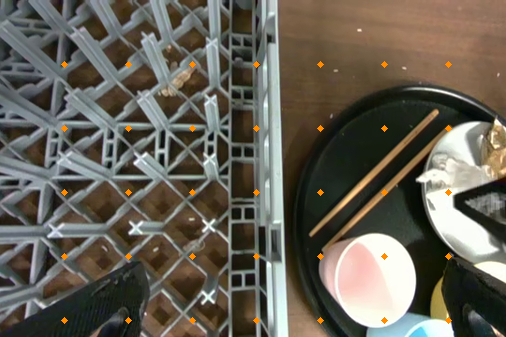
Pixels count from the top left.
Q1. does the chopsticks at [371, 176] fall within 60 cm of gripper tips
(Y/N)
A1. Y

